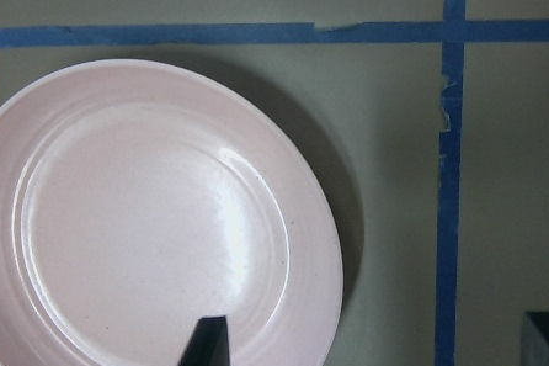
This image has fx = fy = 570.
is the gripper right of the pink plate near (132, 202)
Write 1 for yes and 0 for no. 1
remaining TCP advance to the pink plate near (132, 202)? 5 inches.
